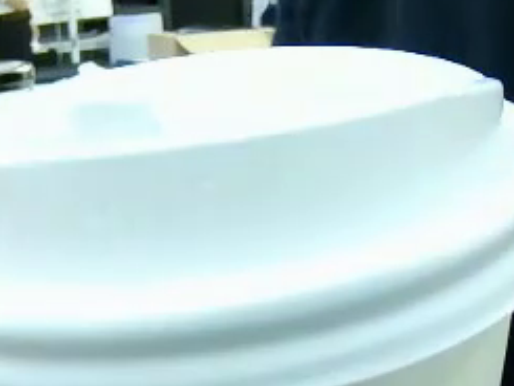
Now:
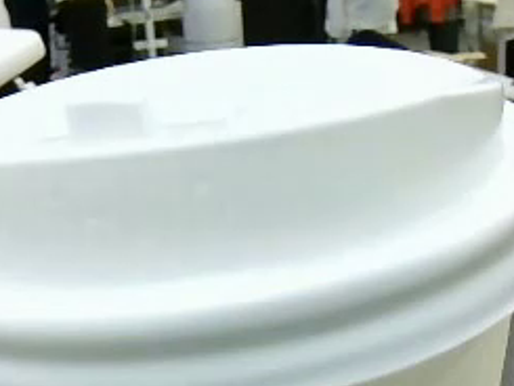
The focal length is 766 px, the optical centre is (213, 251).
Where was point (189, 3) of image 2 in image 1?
[116, 32]
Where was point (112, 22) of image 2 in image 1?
[37, 47]
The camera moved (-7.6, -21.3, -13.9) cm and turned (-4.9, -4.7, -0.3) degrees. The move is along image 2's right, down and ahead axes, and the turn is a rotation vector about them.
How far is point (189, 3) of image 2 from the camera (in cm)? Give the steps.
In image 1: (116, 32)
Lens distortion: too large to triangulate
Estimated depth: about 463.3 cm
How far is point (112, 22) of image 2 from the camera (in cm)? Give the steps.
In image 1: (37, 47)
Lens distortion: too large to triangulate
Estimated depth: about 487.1 cm
